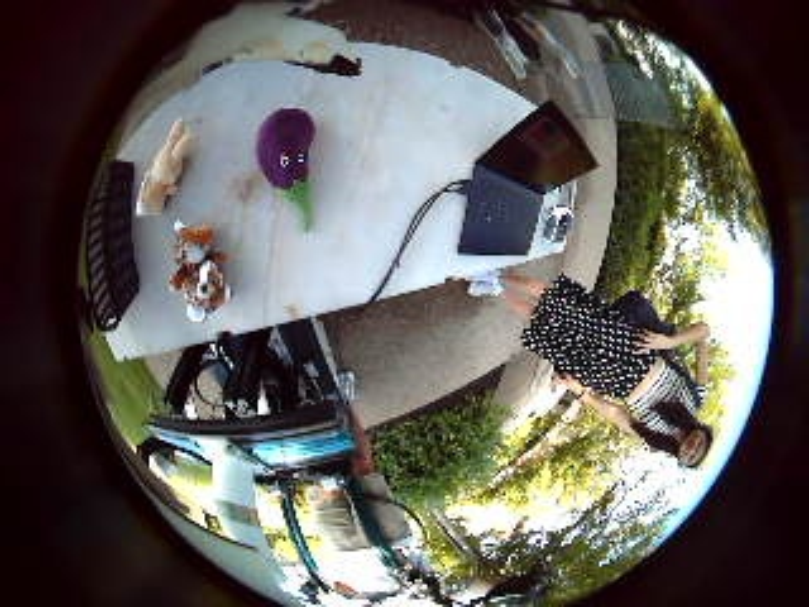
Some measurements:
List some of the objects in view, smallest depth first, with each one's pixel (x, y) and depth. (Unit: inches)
1. purple eggplant plush toy: [284, 140], 7.2 in
2. black laptop: [542, 153], 14.8 in

